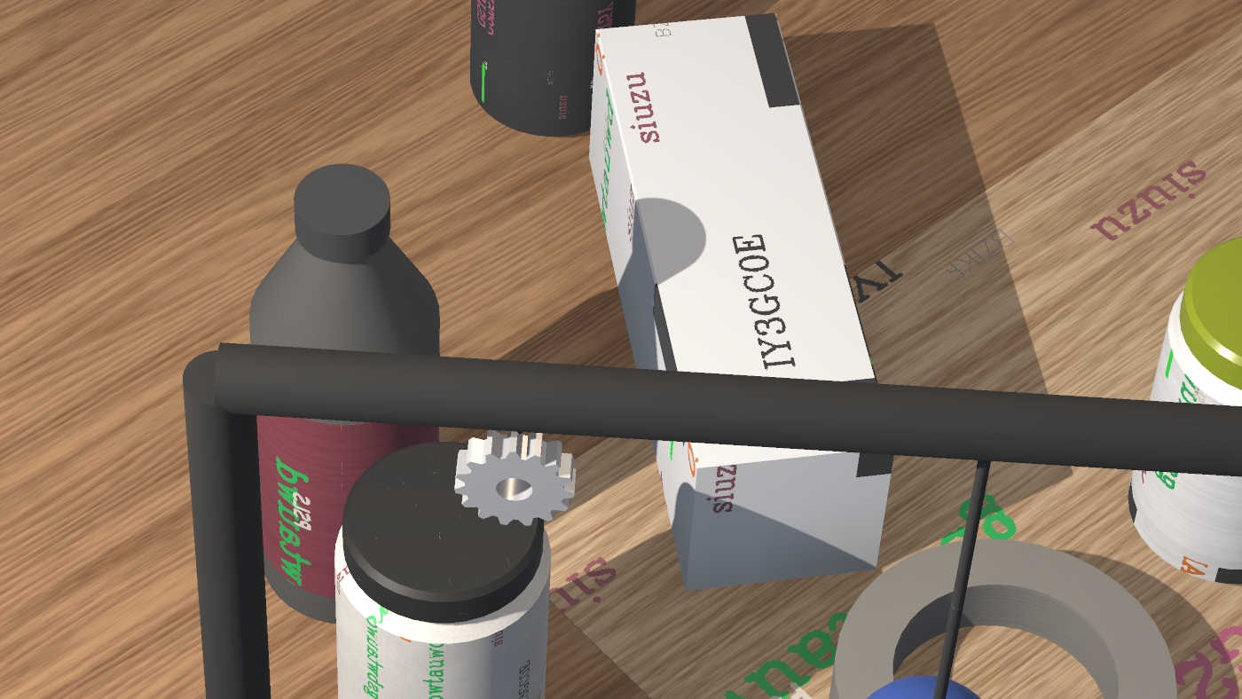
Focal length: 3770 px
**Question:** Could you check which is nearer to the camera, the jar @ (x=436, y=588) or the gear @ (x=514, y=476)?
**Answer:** the gear

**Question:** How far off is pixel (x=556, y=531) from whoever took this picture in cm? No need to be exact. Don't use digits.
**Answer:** one hundred thirty-two centimetres

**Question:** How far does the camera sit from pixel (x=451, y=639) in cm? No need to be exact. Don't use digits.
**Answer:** one hundred fifteen centimetres

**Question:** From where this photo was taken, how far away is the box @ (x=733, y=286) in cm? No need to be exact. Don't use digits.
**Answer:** one hundred thirty centimetres

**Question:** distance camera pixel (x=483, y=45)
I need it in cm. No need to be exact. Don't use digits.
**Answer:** one hundred forty-two centimetres

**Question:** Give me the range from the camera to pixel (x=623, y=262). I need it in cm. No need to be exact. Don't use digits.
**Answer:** one hundred thirty-seven centimetres

